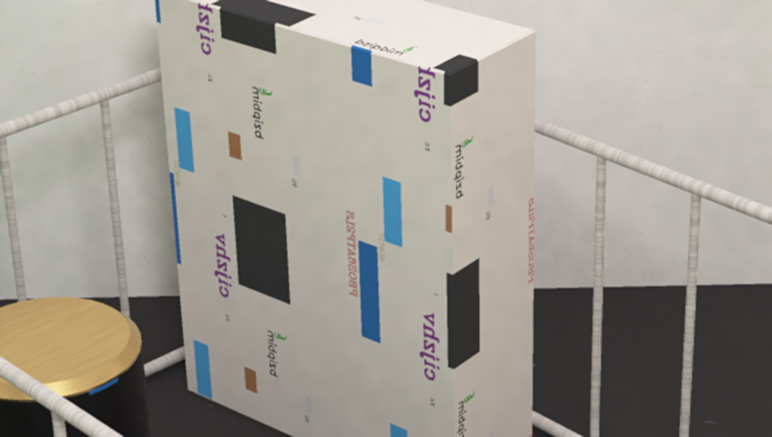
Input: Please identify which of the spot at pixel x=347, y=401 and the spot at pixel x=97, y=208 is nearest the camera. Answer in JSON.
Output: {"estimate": "spot at pixel x=347, y=401"}
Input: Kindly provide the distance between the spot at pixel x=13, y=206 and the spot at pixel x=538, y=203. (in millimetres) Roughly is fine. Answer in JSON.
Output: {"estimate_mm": 272}
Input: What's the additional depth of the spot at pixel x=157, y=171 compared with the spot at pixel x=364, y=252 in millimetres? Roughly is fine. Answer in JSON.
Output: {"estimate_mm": 164}
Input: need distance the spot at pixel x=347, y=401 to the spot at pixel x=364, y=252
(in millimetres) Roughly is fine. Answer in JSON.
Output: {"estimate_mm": 79}
